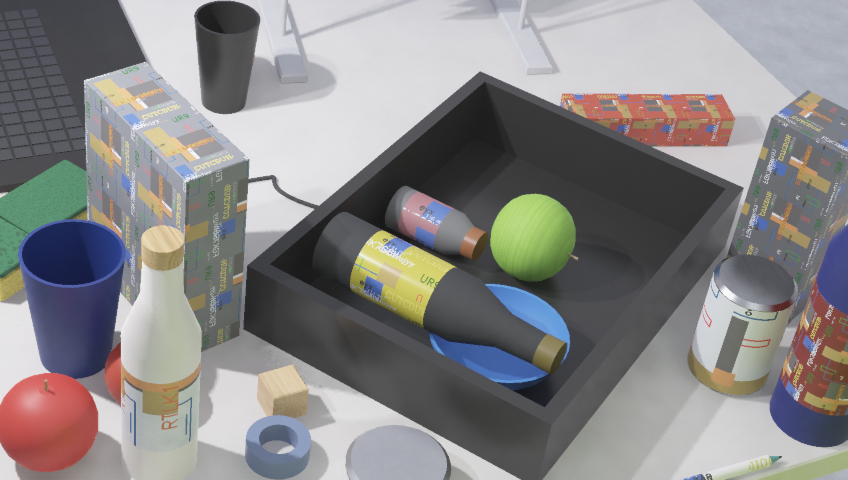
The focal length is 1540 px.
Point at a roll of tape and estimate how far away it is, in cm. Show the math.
Position in the image: (274, 461)
Endpoints: (245, 447), (310, 447)
Span in pixels = 310 - 245 = 65 px
Real span ≈ 5.2 cm
Depth = focal length * real span / span in pixels = 1540 * 5.2 / 65 = 123.2 cm
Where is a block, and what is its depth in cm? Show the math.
Position in the image: (282, 392)
Endpoints: (257, 391), (308, 391)
Span in pixels = 308 - 257 = 51 px
Real span ≈ 4.4 cm
Depth = focal length * real span / span in pixels = 1540 * 4.4 / 51 = 132.9 cm
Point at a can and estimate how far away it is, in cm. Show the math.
Position in the image: (741, 324)
Endpoints: (719, 392), (764, 258)
Span in pixels = sqrt((764 - 719)^2 + (392 - 258)^2) = 141 px
Real span ≈ 12.7 cm
Depth = focal length * real span / span in pixels = 1540 * 12.7 / 141 = 138.7 cm
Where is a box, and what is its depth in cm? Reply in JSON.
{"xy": [168, 185], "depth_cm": 123.3}
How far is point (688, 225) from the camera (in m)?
1.539
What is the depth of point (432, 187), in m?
1.556
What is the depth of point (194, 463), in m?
1.236
